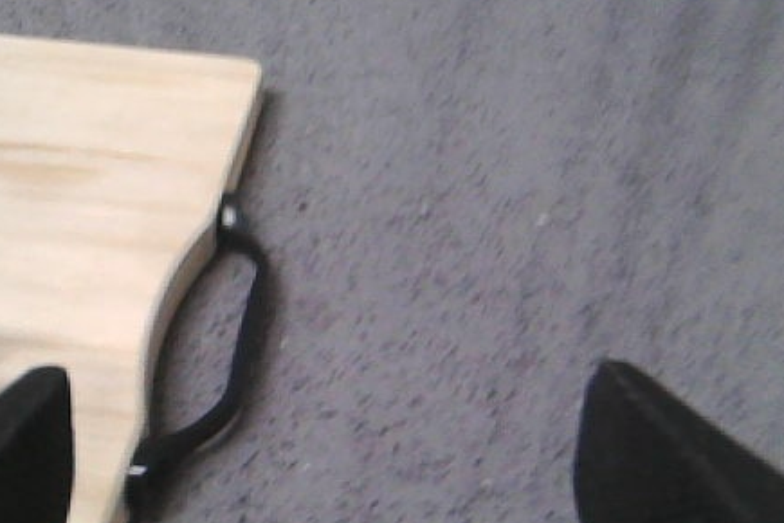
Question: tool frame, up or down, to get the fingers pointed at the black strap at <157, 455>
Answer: down

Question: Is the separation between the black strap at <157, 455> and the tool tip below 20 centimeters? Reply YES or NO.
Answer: YES

